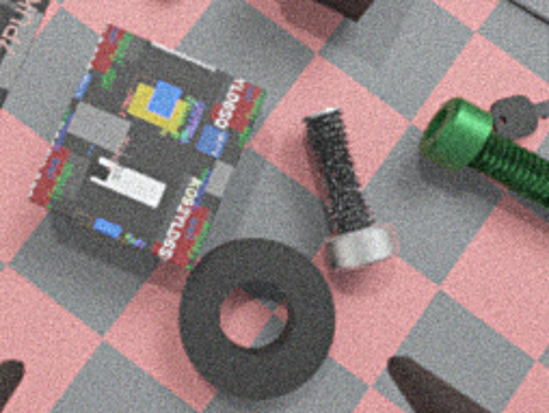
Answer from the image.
### Seen from the camera, which is farther off, the box at pixel (148, 145) or the key at pixel (524, 113)?
the key

### How far away does point (472, 360) sit from the point where this was shot?
roughly 29.2 cm

### Please report the distance between the lens and point (340, 375).
roughly 28.3 cm

### So how far away from us is point (547, 48) in this picture?
roughly 30.1 cm

### Please report the distance between the lens and the bolt at pixel (349, 206).
roughly 26.2 cm

### From the camera, how far is point (392, 55)?
roughly 29.0 cm

### how far is the box at pixel (148, 145) from the key at pixel (524, 113) in real life
roughly 17.8 cm

### Determine the distance from point (547, 48) to the bolt at pixel (349, 206).
roughly 13.1 cm

